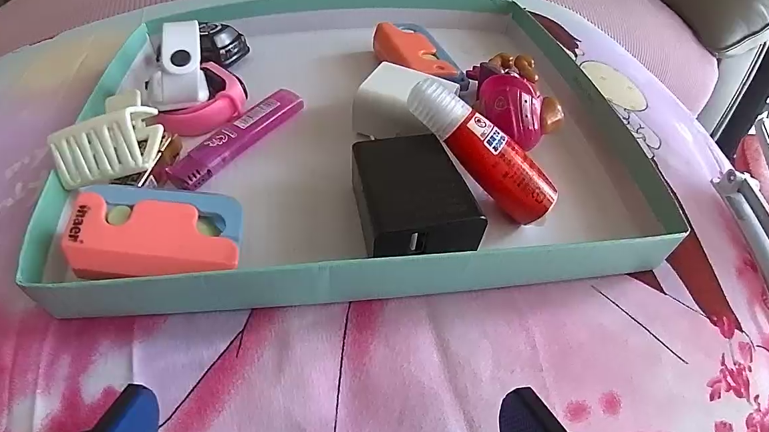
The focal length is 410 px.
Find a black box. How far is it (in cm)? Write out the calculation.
Location: (415, 193)
Endpoints: (357, 200), (471, 191)
Span in the image = sqrt((471 - 357)^2 + (200 - 191)^2) = 114 px
True span ≈ 4.3 cm
Distance = focal length * true span / span in the image = 410 * 4.3 / 114 = 15.5 cm
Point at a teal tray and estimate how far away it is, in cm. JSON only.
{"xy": [357, 278], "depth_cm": 13.8}
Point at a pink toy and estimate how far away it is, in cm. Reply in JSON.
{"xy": [508, 107], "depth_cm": 16.5}
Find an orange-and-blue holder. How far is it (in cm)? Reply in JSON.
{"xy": [151, 235], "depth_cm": 14.0}
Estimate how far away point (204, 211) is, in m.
0.153
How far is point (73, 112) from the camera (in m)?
0.243
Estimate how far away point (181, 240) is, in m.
0.142
